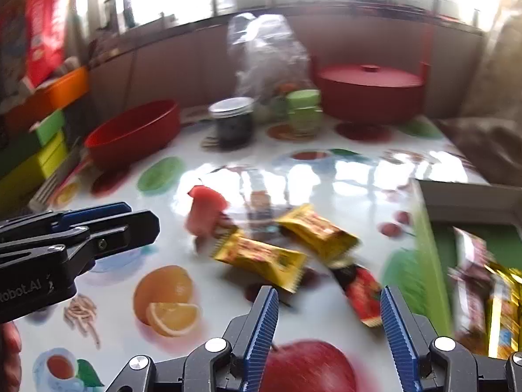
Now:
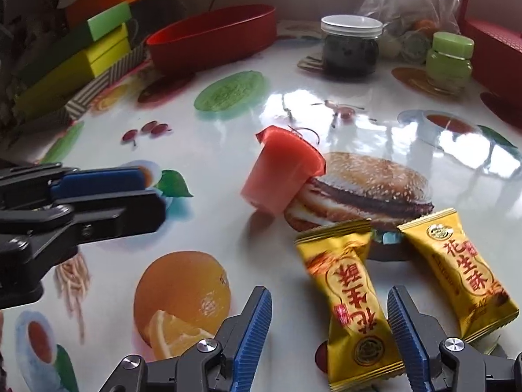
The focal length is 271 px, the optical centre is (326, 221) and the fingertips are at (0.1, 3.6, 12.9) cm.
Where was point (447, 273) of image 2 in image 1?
[304, 231]
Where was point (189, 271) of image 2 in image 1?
[164, 277]
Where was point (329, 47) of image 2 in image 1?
[219, 126]
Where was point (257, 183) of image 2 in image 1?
[193, 219]
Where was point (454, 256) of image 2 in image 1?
[307, 222]
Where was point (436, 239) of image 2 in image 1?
[296, 218]
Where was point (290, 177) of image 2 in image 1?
[210, 213]
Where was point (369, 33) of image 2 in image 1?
[244, 110]
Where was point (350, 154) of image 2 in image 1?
[244, 194]
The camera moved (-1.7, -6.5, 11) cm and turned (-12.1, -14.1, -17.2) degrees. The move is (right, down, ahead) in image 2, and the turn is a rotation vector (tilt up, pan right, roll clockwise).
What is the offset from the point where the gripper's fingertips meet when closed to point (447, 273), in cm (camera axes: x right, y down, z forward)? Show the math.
Match in image 1: (304, 231)
Lens distortion: significant, but it mostly cancels in the depth
Without the rotation = (304, 231) rotated by (12.1, 14.1, 17.2) degrees = (377, 177)
Disparity in y = 177 - 273 = -96 px
Pixels from centre = 177 - 221 = -44 px
Depth = (focal length * move down - pixels from centre * move ahead) / disparity = (271 * (-6.5) - (-44) * 11) / (-96) = (-1761.5 - (-484)) / (-96) = -1277.5 / (-96) = 13.3 cm
Right of the camera: about 6.5 cm
Down from the camera: about 2.8 cm
Offset = (right, down, depth) - fingertips = (6.5, 2.8, 13.3) - (0.1, 3.6, 12.9) = (6.4, -0.8, 0.4) cm
Is that point where the fingertips would close? no
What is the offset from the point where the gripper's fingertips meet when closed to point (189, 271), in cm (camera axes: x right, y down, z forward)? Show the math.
Match in image 1: (164, 277)
Lens distortion: significant, but it mostly cancels in the depth
Without the rotation = (164, 277) rotated by (12.1, 14.1, 17.2) degrees = (244, 181)
Disparity in y = 181 - 271 = -90 px
Pixels from centre = 181 - 221 = -40 px
Depth = (focal length * move down - pixels from centre * move ahead) / disparity = (271 * (-6.5) - (-40) * 11) / (-90) = (-1761.5 - (-440)) / (-90) = -1321.5 / (-90) = 14.7 cm
Right of the camera: about -8.3 cm
Down from the camera: about 3.0 cm
Offset = (right, down, depth) - fingertips = (-8.3, 3.0, 14.7) - (0.1, 3.6, 12.9) = (-8.4, -0.6, 1.8) cm
Is that point where the fingertips would close? no
